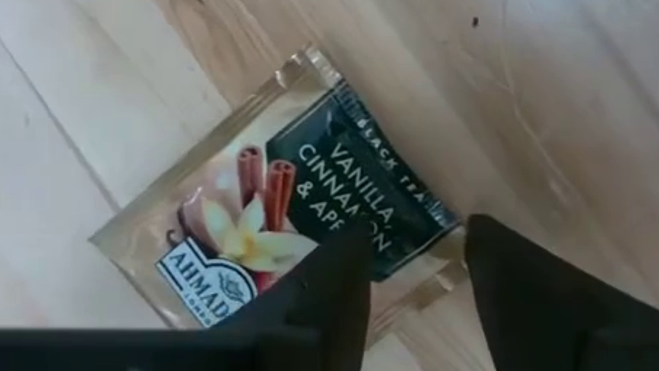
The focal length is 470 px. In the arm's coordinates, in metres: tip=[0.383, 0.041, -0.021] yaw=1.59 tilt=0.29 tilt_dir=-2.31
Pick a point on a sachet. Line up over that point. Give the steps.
Sachet: at (409, 234)
Spot straight below the gripper: (421, 231)
Gap right in the image ~ -0.002 m
Gap up in the image ~ 0.003 m
Image right, in the arm's axes = (cos(yaw), sin(yaw)) = (cos(1.59), sin(1.59)) = (-0.019, 1.000)
Image up, in the arm's axes = (-sin(yaw), cos(yaw)) = (-1.000, -0.019)
Move = gap right * image right + gap up * image up = -0.002 * (-0.019, 1.000) + 0.003 * (-1.000, -0.019) = (-0.003, -0.002) m
Target = tip + move = (0.383, 0.041) + (-0.003, -0.002) = (0.380, 0.039) m
Length of the move = sqrt((-0.003)**2 + (-0.002)**2) = 0.004 m
Lined up to begin with (within 0.02 m)? 0.004 < 0.02, so yes
